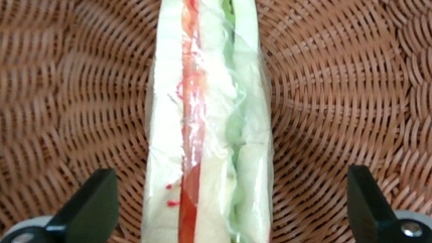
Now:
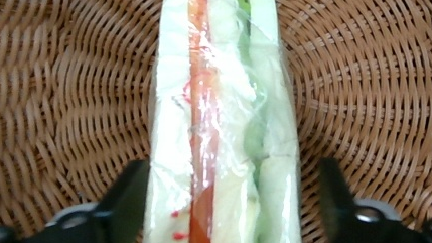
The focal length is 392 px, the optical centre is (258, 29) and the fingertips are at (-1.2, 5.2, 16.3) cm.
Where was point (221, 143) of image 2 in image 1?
[206, 132]
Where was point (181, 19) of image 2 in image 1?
[176, 28]
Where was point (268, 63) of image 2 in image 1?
[248, 67]
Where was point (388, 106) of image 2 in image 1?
[354, 106]
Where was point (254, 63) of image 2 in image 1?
[236, 66]
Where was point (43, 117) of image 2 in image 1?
[48, 111]
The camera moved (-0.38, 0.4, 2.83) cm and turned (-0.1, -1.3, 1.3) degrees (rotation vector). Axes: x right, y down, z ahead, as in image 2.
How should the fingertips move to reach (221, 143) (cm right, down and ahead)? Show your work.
Same point in image 1: (206, 132)
Lens distortion: small
Without the rotation = (206, 132) rotated by (0.1, 1.3, -1.3) degrees = (217, 132)
Parallax in y = 132 - 143 = -11 px
Pixels from centre = 132 - 29 = 103 px
Depth = (focal length * move down - pixels from centre * move ahead) / parallax = (392 * 0.4 - 103 * 2.83) / (-11) = (156.8 - 291.49) / (-11) = -134.69 / (-11) = 12.2 cm
Right of the camera = (x - centre x) * depth / focal length = (221 - 258) * 12.2 / 392 = -1.2 cm
Down from the camera = (y - centre y) * depth / focal length = (143 - 29) * 12.2 / 392 = 3.5 cm
Offset = (right, down, depth) - fingertips = (-1.2, 3.5, 12.2) - (-1.2, 5.2, 16.3) = (0.0, -1.7, -4.1) cm
If I closed now, would that point be between the fingertips? no
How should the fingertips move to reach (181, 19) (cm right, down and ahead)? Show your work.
Same point in image 1: (176, 28)
Lens distortion: small
Without the rotation = (176, 28) rotated by (0.1, 1.3, -1.3) degrees = (185, 29)
Parallax in y = 29 - 19 = 10 px
Pixels from centre = 29 - 29 = 0 px
Depth = (focal length * move down - pixels from centre * move ahead) / parallax = (392 * 0.4 - 0 * 2.83) / 10 = (156.8 - 0) / 10 = 156.8 / 10 = 15.7 cm
Right of the camera = (x - centre x) * depth / focal length = (181 - 258) * 15.7 / 392 = -3.1 cm
Down from the camera = (y - centre y) * depth / focal length = (19 - 29) * 15.7 / 392 = -0.4 cm
Offset = (right, down, depth) - fingertips = (-3.1, -0.4, 15.7) - (-1.2, 5.2, 16.3) = (-1.9, -5.6, -0.6) cm
If I closed now, would that point be between the fingertips? no
